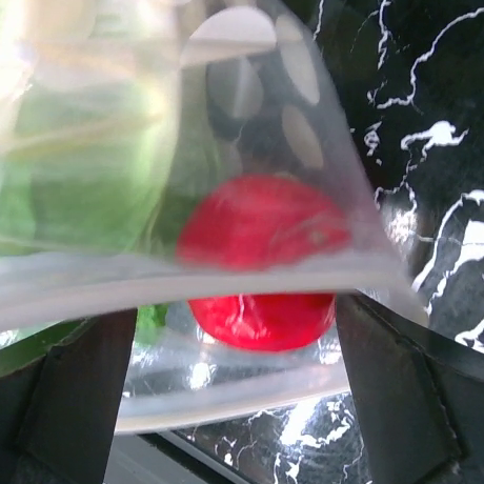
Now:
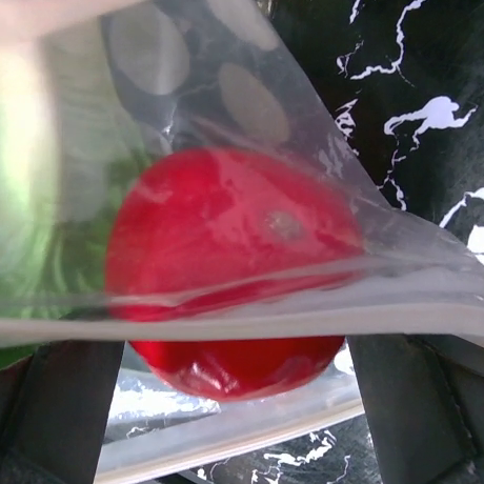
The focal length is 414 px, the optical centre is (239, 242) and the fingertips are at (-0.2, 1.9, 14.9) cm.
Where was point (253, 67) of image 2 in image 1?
[304, 111]
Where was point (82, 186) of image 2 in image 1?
[172, 178]
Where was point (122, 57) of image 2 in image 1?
[214, 87]
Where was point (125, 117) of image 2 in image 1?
[209, 132]
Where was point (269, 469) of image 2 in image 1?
[292, 452]
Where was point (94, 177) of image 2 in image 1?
[183, 171]
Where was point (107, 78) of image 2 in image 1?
[203, 102]
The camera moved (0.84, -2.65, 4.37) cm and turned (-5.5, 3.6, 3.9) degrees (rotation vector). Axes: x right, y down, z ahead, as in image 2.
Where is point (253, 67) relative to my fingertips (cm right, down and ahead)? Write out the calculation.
Same point in image 1: (304, 111)
Lens distortion: too large to triangulate
Depth ≈ 13.0 cm
Right of the camera = (x - centre x) · depth / focal length = (253 - 239) · 13.0 / 414 = 0.4 cm
Down from the camera = (y - centre y) · depth / focal length = (67 - 242) · 13.0 / 414 = -5.5 cm
From the fingertips = (right, down, depth) - fingertips = (0.4, -5.5, 13.0) - (-0.2, 1.9, 14.9) = (0.6, -7.4, -1.9) cm
Between the fingers? no
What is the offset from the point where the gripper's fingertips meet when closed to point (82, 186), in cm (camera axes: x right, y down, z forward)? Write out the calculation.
Same point in image 1: (172, 178)
Lens distortion: small
With the camera's turn undone = (172, 178) rotated by (5.5, -3.6, -3.9) degrees = (138, 141)
Parallax in x = 138 - 82 = 56 px
Pixels from centre = 138 - 239 = -101 px
Depth = (focal length · move right - pixels from centre · move ahead) / parallax = (414 · 0.84 - (-101) · 4.37) / 56 = (347.76 - (-441.37)) / 56 = 789.13 / 56 = 14.1 cm
Right of the camera = (x - centre x) · depth / focal length = (82 - 239) · 14.1 / 414 = -5.3 cm
Down from the camera = (y - centre y) · depth / focal length = (186 - 242) · 14.1 / 414 = -1.9 cm
From the fingertips = (right, down, depth) - fingertips = (-5.3, -1.9, 14.1) - (-0.2, 1.9, 14.9) = (-5.1, -3.8, -0.8) cm
Between the fingers? no
